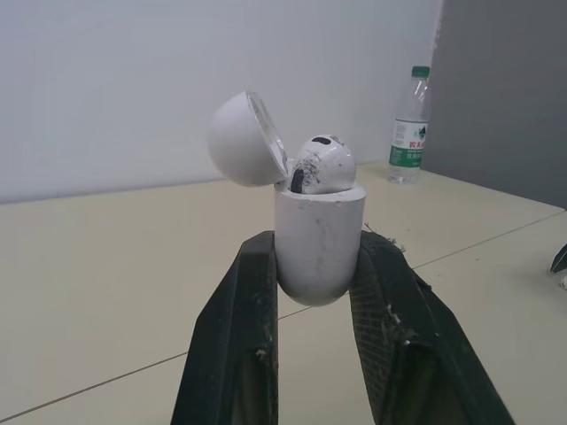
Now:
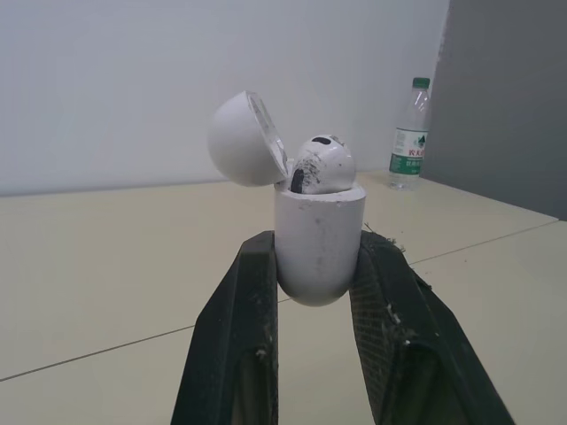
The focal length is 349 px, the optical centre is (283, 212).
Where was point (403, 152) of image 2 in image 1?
[403, 144]
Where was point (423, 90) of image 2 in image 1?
[423, 79]
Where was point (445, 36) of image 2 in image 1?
[443, 23]
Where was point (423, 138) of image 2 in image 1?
[423, 129]
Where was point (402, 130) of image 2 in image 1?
[402, 121]
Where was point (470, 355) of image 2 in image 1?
on the gripper
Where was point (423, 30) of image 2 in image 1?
[421, 17]
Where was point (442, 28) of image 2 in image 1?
[440, 14]
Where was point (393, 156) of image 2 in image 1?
[393, 148]
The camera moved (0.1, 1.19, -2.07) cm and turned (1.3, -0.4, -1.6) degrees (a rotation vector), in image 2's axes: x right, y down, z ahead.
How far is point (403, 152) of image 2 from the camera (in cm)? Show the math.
In image 1: (403, 144)
Lens distortion: small
Corrected for the turn = (403, 144) rotated by (-1.3, 0.4, 1.6) degrees = (407, 155)
Disparity in x = 407 - 403 = 4 px, too small to triangulate
Estimated depth ~ 70.0 cm
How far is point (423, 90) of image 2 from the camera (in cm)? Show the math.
In image 1: (423, 79)
Lens distortion: small
Corrected for the turn = (423, 79) rotated by (-1.3, 0.4, 1.6) degrees = (428, 92)
Disparity in x = 428 - 423 = 5 px, too small to triangulate
Estimated depth ~ 67.1 cm
